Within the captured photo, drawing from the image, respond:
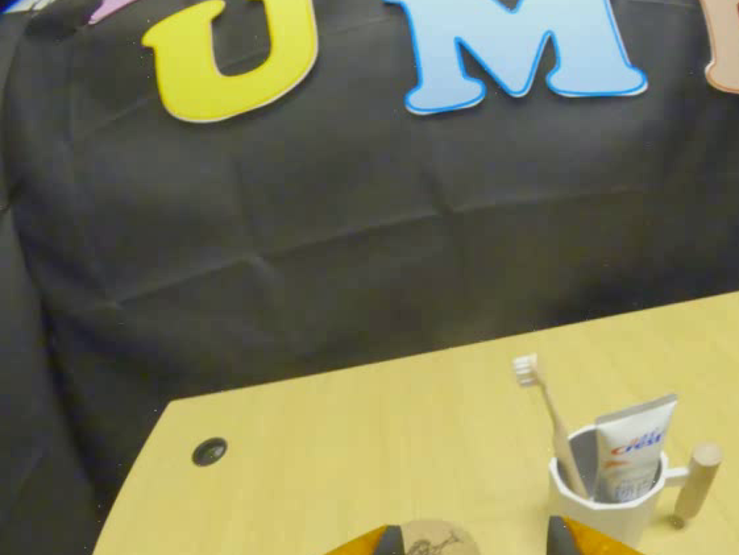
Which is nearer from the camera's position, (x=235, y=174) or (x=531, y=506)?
(x=531, y=506)

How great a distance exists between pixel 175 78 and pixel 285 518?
682 mm

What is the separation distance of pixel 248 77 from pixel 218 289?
15.14 inches

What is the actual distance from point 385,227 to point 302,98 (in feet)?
0.84

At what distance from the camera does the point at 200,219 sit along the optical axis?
630 millimetres

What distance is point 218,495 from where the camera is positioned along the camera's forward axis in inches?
15.38

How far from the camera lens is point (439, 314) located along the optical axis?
2.238ft

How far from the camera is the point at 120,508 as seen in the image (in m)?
0.40

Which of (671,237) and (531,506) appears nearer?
(531,506)

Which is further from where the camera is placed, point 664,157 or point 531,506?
point 664,157

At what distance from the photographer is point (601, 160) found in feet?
1.73

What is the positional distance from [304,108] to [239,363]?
499 mm

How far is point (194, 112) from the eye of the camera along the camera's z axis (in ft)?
1.86

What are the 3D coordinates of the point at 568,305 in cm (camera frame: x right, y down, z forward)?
(33.0, 4.5, 64.7)

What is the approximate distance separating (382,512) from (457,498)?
0.230 ft

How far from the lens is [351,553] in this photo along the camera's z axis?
0.10 m

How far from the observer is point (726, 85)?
42.6 centimetres

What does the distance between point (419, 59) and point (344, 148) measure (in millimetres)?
181

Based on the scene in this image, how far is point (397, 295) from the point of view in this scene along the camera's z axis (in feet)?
2.21

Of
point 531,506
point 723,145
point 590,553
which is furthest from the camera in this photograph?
point 723,145

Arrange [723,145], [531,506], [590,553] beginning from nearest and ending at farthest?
1. [590,553]
2. [531,506]
3. [723,145]

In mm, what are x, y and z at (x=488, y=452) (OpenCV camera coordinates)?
(110, 190, 360)

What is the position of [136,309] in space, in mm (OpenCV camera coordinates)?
(-437, 44, 701)
